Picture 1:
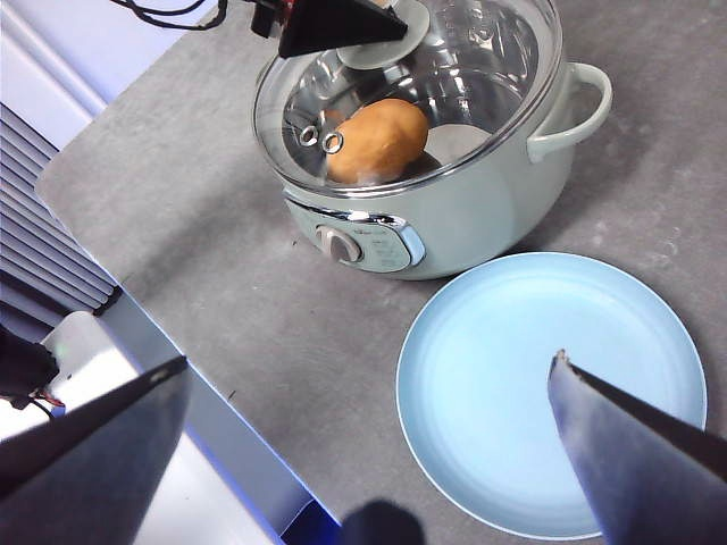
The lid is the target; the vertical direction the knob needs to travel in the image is up.
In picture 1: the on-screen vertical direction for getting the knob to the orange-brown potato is up
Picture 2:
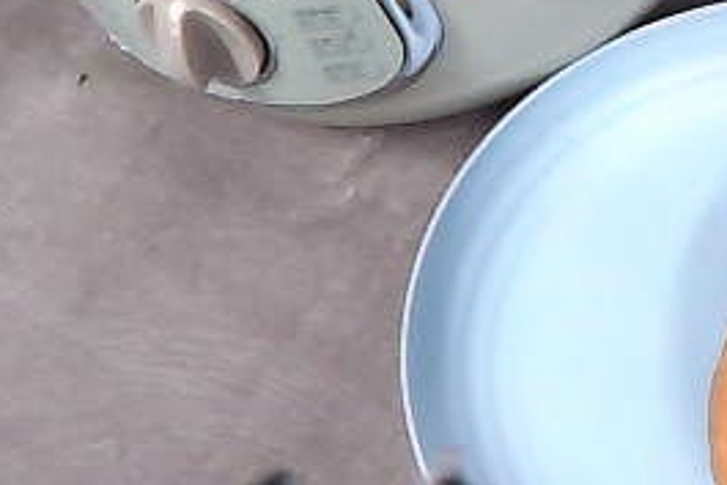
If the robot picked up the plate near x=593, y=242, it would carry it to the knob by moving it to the left in the frame.
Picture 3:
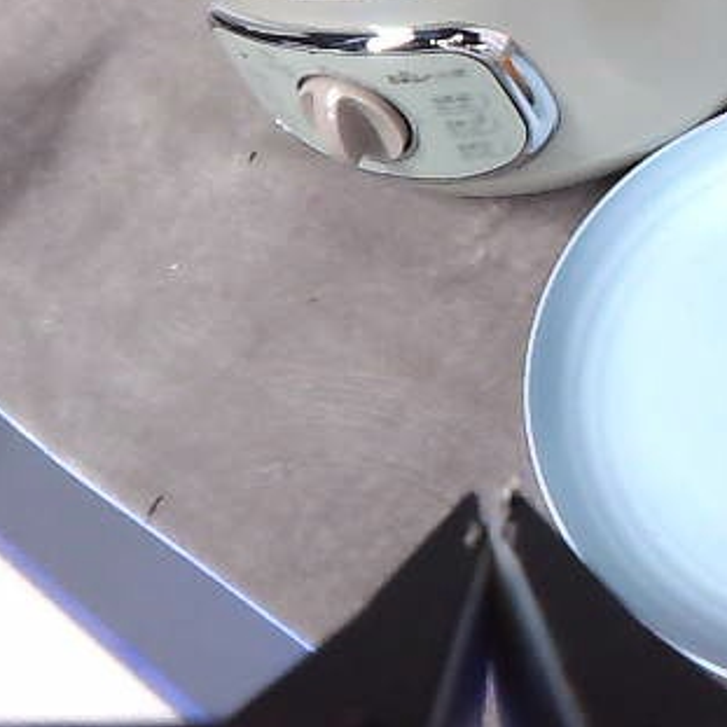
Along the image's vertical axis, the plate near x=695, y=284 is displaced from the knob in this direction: down.
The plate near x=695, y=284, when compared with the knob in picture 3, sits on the right.
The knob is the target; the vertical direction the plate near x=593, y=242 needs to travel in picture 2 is up.
